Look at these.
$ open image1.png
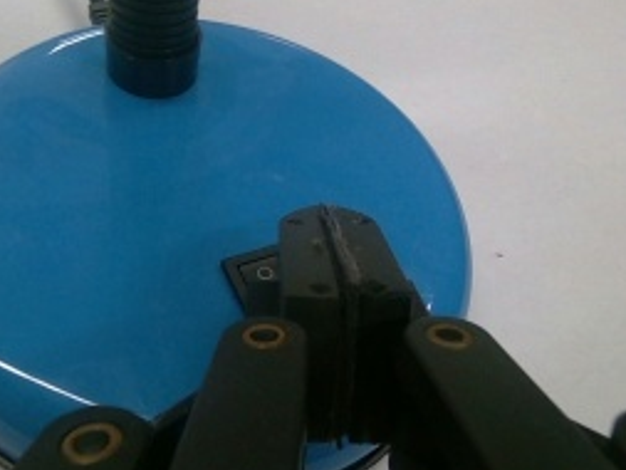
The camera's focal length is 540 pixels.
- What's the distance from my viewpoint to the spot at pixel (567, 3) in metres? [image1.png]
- I'd say 0.284 metres.
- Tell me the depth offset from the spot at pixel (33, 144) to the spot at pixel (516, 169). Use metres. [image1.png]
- The gap is 0.078 metres.
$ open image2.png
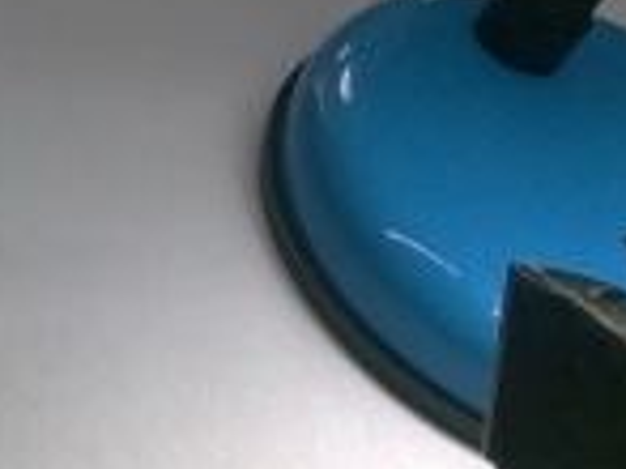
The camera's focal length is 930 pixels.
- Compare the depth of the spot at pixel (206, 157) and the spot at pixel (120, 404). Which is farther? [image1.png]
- The spot at pixel (206, 157) is the farther one.
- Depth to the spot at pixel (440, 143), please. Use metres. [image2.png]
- 0.213 metres or so.
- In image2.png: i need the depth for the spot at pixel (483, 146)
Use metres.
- It's 0.217 metres away.
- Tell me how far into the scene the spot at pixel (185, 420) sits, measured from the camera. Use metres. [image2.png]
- Approximately 0.172 metres.
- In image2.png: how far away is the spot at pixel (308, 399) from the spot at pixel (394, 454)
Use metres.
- Around 0.019 metres, point to point.
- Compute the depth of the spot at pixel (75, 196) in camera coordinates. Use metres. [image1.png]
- Its depth is about 0.115 metres.
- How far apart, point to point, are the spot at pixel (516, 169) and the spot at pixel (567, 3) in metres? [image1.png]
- approx 0.139 metres
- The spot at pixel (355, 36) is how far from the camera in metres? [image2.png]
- Roughly 0.231 metres from the viewpoint.
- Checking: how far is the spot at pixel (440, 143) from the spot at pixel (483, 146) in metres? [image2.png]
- Best guess: 0.010 metres.
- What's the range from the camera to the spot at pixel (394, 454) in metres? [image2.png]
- About 0.183 metres.
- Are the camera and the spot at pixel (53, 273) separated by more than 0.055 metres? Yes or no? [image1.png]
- yes
